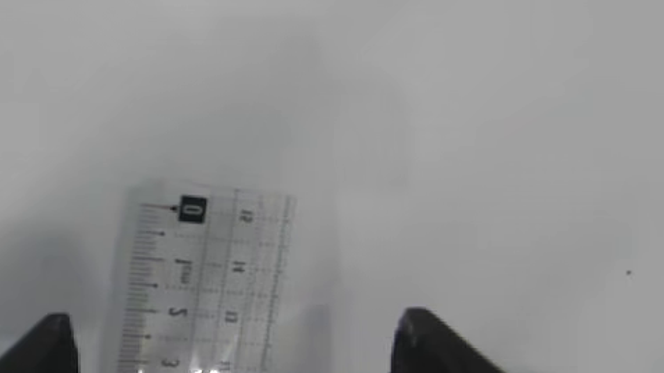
**Question:** How far does the TCP still need to travel forward to reach the level of the ruler located at (x=203, y=252)? Use a full sentence.
**Answer:** Along where the gripper points, the separation between its tips and the ruler located at (x=203, y=252) is 23 millimetres.

**Question:** Q: in the end effector's frame, how should the end effector translate to align with the ruler located at (x=203, y=252)? Use a full sentence.
**Answer:** For a straight-on approach to the ruler located at (x=203, y=252), shift the end effector 5 millimetres to the left and 3 millimetres up.

